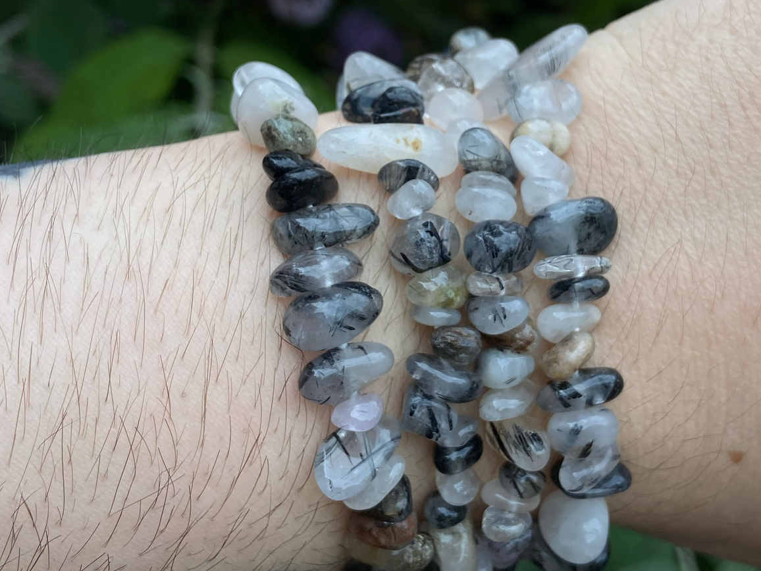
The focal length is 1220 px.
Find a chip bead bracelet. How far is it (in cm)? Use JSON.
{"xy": [444, 301], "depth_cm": 14.5}
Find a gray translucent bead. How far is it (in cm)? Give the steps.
Position in the image: (323, 226)
Edges: (272, 236), (378, 217)
Size in pixels = sqrt((378 - 272)^2 + (236 - 217)^2) = 108 px
True size ≈ 1.3 cm
Depth = focal length * true size / size in pixels = 1220 * 1.3 / 108 = 14.7 cm
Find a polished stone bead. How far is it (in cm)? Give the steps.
Position in the image: (387, 146)
Edges: (318, 143), (457, 151)
Size in pixels = sqrt((457 - 318)^2 + (151 - 143)^2) = 139 px
True size ≈ 1.7 cm
Depth = focal length * true size / size in pixels = 1220 * 1.7 / 139 = 14.9 cm
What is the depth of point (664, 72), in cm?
15.7
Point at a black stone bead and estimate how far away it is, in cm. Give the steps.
Position in the image: (575, 226)
Edges: (532, 234), (617, 219)
Size in pixels = sqrt((617 - 532)^2 + (234 - 219)^2) = 86 px
True size ≈ 1.0 cm
Depth = focal length * true size / size in pixels = 1220 * 1.0 / 86 = 14.2 cm
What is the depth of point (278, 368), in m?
0.14
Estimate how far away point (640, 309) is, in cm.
15.2
